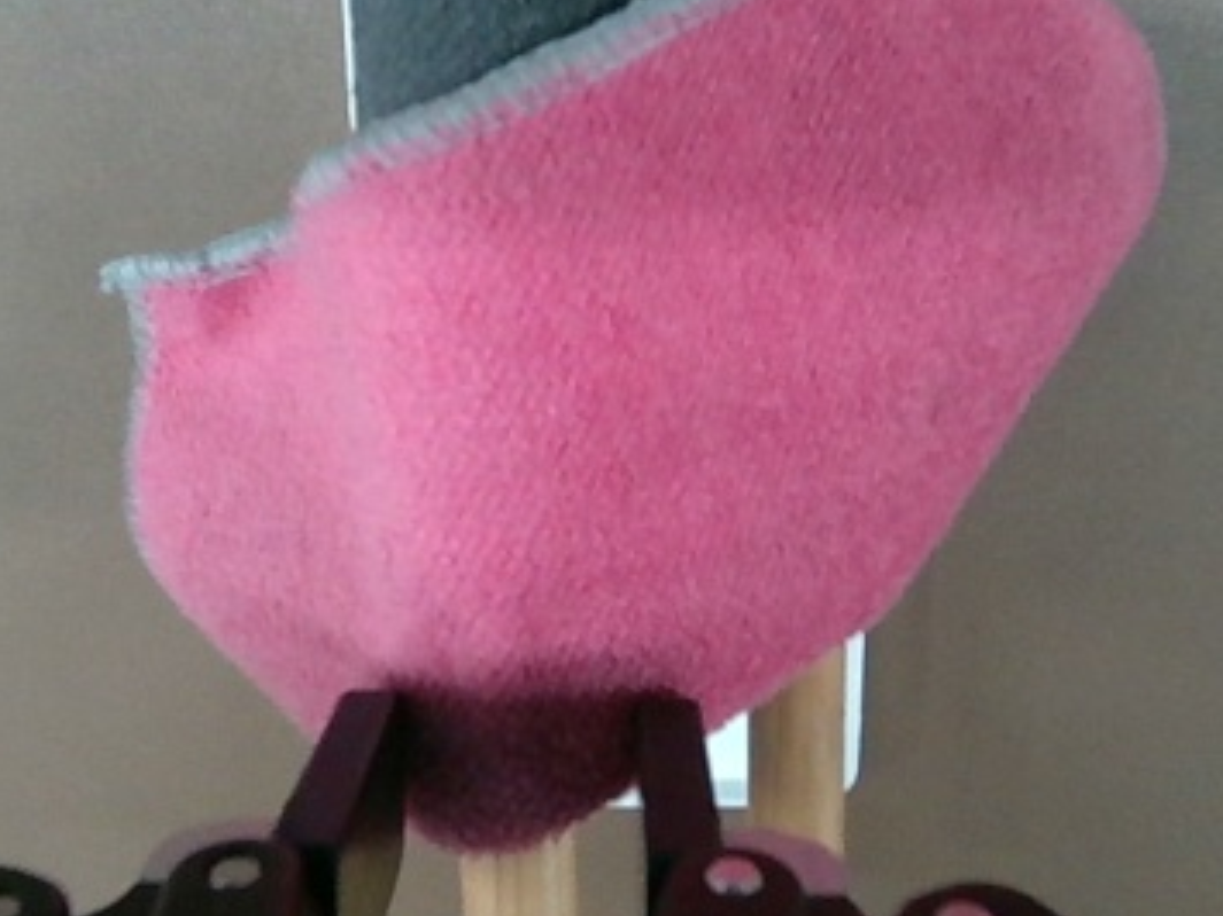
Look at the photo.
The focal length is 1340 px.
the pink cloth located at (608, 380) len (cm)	14.5
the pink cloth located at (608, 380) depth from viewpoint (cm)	15.3
